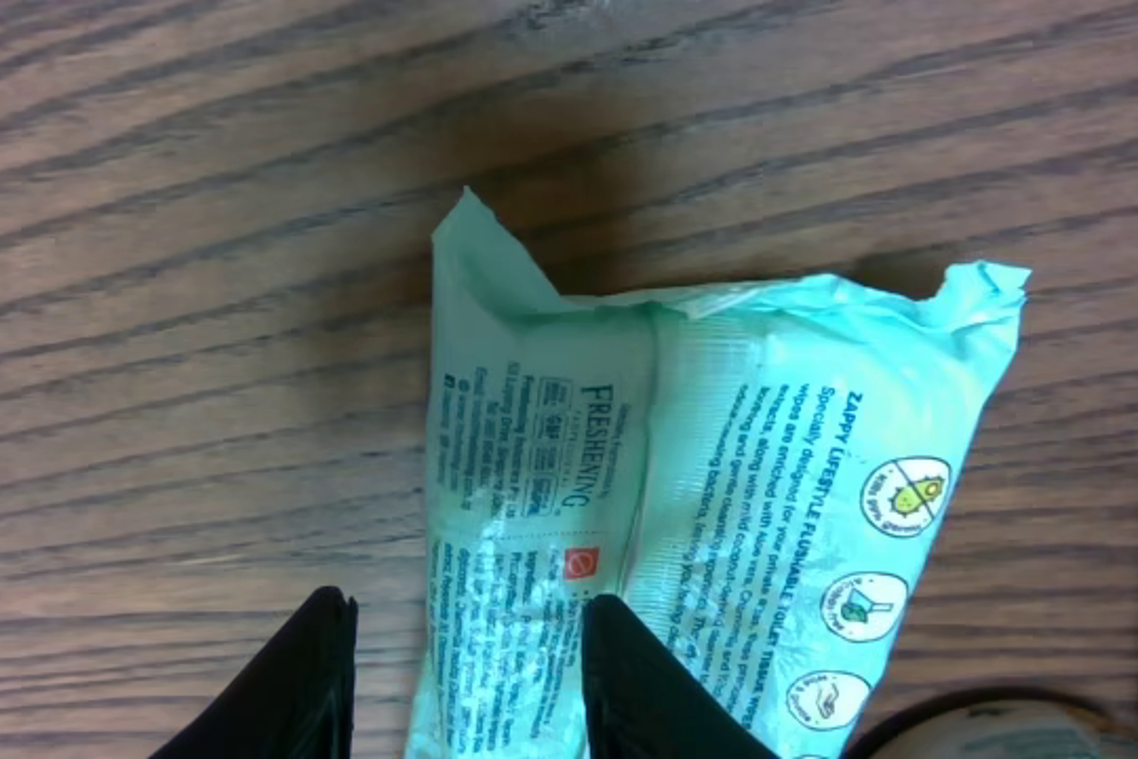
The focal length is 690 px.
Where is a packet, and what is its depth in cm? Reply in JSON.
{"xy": [700, 439], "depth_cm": 9.1}
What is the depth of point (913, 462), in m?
0.091
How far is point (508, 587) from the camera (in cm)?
9.7
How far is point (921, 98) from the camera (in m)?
0.098
